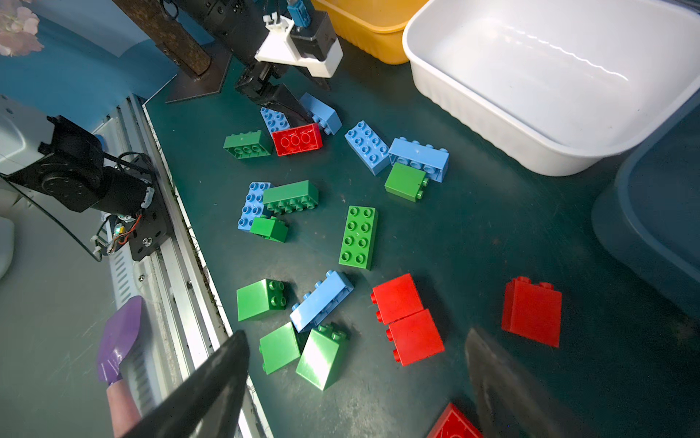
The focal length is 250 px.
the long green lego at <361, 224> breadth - 3.4 centimeters
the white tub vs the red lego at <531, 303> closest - The red lego
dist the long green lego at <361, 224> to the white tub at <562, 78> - 27.9 centimeters
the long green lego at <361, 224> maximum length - 6.2 centimeters
